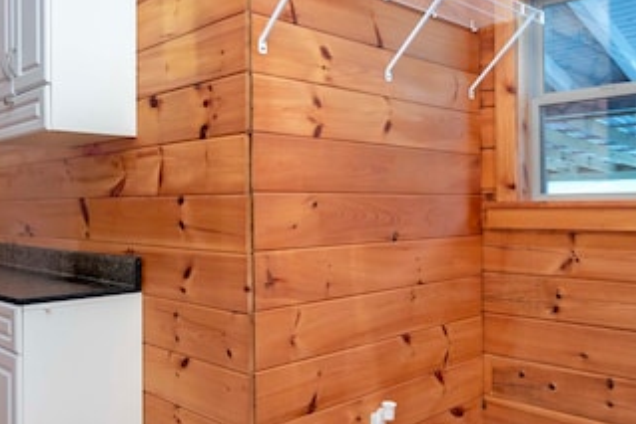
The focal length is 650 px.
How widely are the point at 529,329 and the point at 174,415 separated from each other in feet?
4.57

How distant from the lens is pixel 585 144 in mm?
2494

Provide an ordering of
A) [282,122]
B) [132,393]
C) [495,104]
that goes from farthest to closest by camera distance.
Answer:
[495,104] > [132,393] > [282,122]

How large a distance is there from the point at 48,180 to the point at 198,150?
115cm

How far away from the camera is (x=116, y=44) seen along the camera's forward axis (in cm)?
216

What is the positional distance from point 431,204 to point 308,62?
78cm

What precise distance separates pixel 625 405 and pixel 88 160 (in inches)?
85.5

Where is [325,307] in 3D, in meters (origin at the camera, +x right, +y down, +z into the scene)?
(0.03, 0.29, 2.00)

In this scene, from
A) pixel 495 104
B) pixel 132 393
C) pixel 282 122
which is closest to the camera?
pixel 282 122

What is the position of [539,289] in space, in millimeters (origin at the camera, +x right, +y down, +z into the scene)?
(868, 303, 2525)

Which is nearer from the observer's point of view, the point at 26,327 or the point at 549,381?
the point at 26,327

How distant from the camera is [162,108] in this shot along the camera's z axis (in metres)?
2.10

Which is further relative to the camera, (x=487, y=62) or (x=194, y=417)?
(x=487, y=62)

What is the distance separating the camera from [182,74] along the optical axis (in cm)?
202

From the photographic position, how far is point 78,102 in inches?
82.0

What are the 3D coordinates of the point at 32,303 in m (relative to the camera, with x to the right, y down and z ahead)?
(-0.84, 0.27, 1.94)

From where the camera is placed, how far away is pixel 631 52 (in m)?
2.38

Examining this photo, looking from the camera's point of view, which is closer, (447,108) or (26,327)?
(26,327)

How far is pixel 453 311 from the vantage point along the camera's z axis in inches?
99.3

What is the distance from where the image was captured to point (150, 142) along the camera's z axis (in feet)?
7.08

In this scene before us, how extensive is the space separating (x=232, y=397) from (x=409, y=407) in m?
0.76

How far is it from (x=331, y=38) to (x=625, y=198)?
1.23 metres

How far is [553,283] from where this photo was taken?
2480mm
